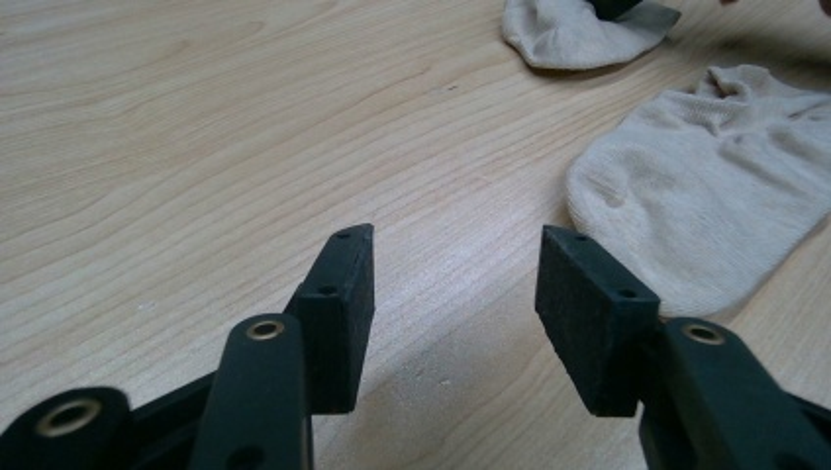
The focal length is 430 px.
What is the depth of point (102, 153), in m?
0.172
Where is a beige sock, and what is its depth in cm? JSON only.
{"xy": [700, 187], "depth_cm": 16.5}
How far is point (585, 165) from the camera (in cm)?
16.8
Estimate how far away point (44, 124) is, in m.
0.181
